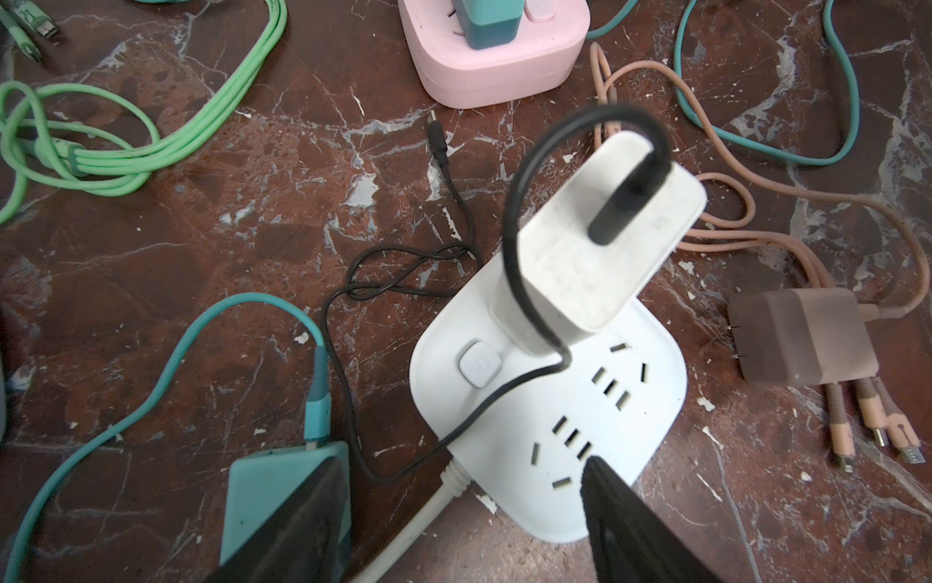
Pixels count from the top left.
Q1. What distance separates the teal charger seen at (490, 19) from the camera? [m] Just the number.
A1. 0.152

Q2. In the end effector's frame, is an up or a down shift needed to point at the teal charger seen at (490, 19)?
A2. up

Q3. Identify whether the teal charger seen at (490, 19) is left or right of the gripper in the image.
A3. right

